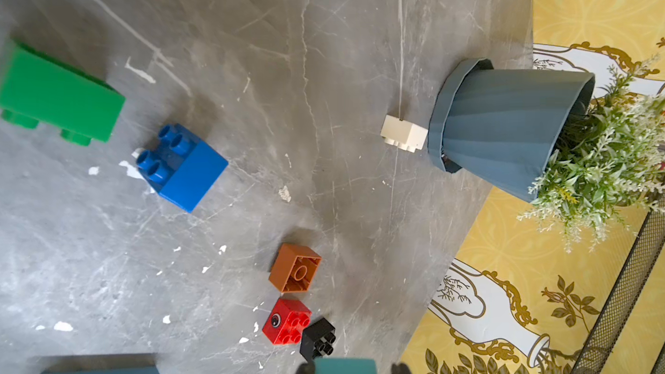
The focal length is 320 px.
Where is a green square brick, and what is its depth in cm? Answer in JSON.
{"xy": [41, 91], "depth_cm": 10.7}
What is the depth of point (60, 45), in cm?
12.8
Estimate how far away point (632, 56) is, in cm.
49.4
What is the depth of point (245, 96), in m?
0.193
